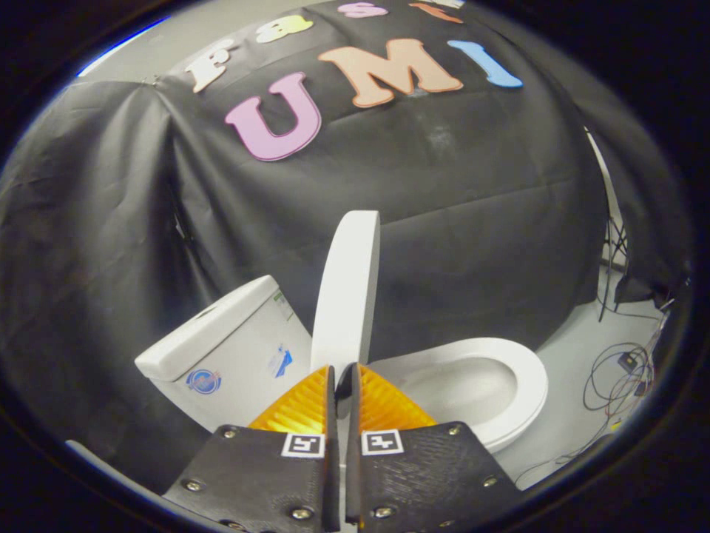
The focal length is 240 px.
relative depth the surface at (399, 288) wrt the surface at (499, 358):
37 centimetres.
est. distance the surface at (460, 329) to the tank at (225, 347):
71 centimetres.
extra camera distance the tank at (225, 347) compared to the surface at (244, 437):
25 centimetres.
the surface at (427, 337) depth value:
78 centimetres.
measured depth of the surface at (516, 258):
61 centimetres.
